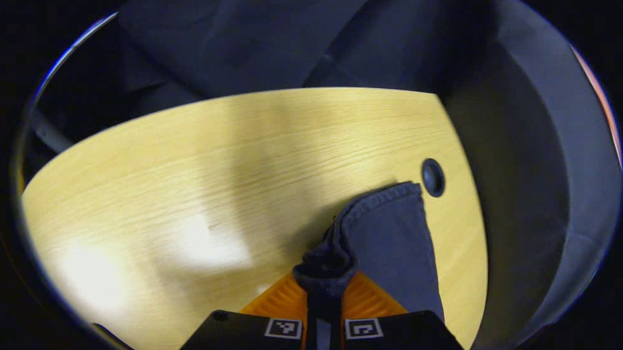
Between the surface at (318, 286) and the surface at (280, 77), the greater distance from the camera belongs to the surface at (280, 77).
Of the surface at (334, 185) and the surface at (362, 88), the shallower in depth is the surface at (334, 185).
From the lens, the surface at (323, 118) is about 19.5 cm away.
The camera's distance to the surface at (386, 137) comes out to 22.7 cm.
